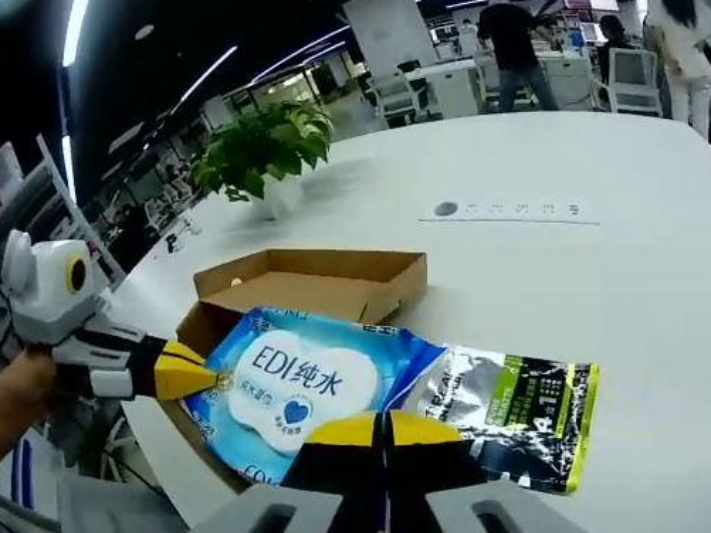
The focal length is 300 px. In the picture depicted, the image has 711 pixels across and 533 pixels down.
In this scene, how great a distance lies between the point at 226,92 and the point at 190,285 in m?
6.41

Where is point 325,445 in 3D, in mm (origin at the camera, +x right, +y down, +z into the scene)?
(-10, 56, 81)

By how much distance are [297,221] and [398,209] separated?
26.3cm

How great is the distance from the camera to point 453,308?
1.061ft

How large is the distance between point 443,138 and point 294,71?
233.31 inches

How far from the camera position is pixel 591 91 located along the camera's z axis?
1.63 m

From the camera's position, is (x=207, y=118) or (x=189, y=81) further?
(x=207, y=118)

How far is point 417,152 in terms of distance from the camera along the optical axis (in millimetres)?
739

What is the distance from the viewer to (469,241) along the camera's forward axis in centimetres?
39.6

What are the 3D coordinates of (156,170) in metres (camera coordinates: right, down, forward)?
(-4.476, -2.169, 5.377)

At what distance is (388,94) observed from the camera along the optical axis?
9.862 ft

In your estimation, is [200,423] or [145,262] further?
[145,262]

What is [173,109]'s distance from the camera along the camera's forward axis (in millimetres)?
4960

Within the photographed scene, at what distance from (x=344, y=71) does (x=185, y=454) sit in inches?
251.74

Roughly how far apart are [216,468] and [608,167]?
71.2 centimetres

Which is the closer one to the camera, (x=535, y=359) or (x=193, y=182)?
(x=535, y=359)

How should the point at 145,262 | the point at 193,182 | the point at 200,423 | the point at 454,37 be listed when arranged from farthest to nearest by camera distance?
the point at 454,37 → the point at 145,262 → the point at 193,182 → the point at 200,423

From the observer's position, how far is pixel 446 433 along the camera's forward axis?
0.09m

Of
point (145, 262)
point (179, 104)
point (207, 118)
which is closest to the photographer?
point (145, 262)

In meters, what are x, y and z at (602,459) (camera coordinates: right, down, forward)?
(0.188, 0.150, 0.134)

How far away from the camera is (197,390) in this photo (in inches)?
7.04

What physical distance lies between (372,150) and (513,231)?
2.088 feet

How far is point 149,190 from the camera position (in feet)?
17.47
